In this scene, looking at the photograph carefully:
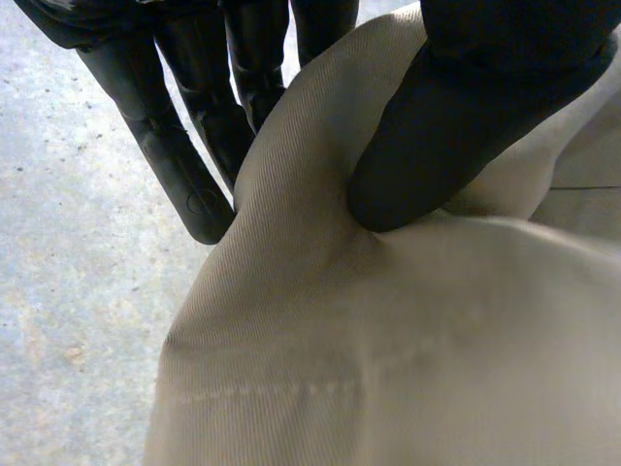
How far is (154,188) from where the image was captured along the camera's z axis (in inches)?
29.69

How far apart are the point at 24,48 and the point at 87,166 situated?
9.69 inches

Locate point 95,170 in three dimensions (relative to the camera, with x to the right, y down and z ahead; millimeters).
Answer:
(-408, -125, 716)

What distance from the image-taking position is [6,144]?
2.179 ft

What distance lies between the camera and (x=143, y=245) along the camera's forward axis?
726 millimetres

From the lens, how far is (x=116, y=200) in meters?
0.721

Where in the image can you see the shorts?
(388, 341)

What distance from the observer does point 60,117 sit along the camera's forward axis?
707 millimetres

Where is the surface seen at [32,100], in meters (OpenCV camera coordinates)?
(-0.512, -0.249, 0.692)

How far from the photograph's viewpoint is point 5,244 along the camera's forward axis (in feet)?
2.094

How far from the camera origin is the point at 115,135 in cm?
74.2

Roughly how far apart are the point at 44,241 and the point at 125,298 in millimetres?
169

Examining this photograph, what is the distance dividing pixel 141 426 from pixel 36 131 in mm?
566

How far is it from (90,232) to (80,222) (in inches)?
0.99

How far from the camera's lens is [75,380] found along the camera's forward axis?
645 millimetres
